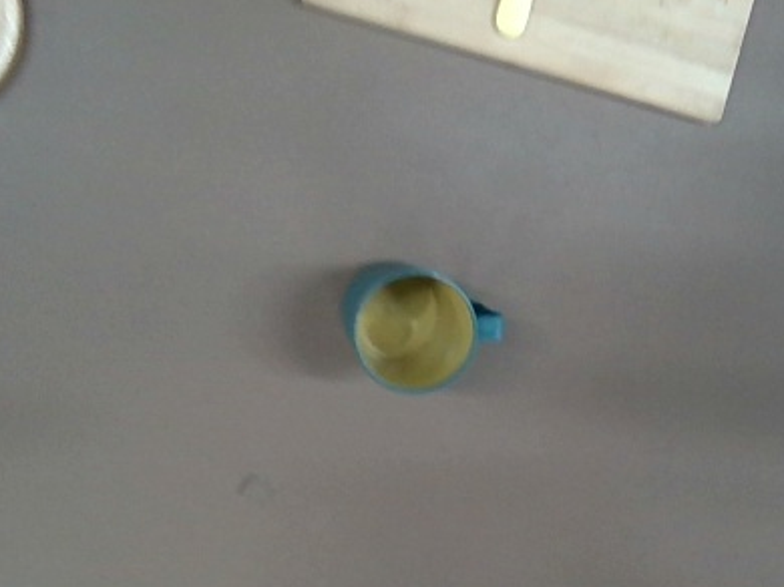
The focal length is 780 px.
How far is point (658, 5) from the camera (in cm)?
57.5
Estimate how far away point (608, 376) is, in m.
0.66
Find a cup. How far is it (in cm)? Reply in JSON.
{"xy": [415, 328], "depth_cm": 60.0}
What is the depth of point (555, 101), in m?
0.59
